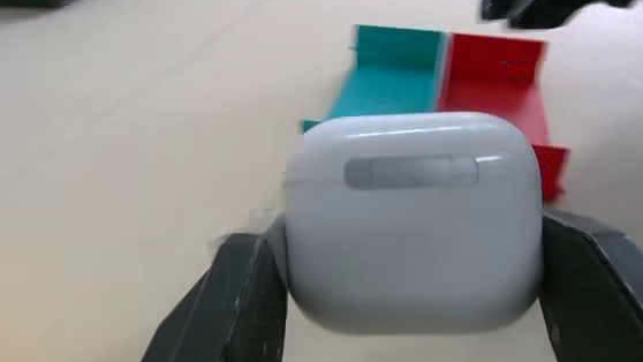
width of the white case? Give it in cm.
4.9 cm
